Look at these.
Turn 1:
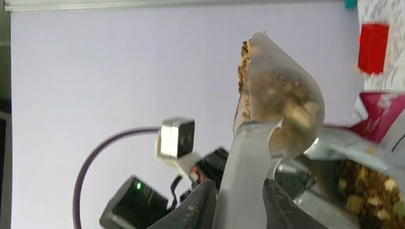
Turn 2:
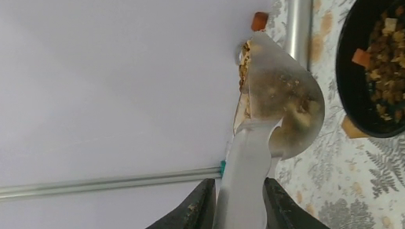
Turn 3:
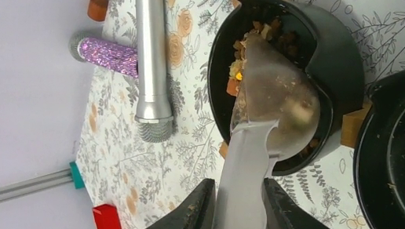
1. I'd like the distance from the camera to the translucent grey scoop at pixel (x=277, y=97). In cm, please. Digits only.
17.6
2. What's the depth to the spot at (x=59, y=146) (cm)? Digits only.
87.9
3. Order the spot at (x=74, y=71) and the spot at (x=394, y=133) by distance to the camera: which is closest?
spot at (x=394, y=133)
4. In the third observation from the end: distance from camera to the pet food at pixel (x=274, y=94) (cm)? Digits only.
17.4
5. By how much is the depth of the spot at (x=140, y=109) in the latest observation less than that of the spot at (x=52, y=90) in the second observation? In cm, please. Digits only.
30.1
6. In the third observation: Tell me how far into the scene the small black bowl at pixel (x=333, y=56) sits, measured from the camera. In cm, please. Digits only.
19.7
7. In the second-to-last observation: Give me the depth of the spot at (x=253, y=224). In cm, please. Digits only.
13.1
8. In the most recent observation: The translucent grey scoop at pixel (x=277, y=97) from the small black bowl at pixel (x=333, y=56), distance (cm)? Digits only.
5.1
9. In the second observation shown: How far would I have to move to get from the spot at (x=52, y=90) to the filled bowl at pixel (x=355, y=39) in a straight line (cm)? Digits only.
62.3
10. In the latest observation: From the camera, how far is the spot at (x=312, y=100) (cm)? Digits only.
18.2
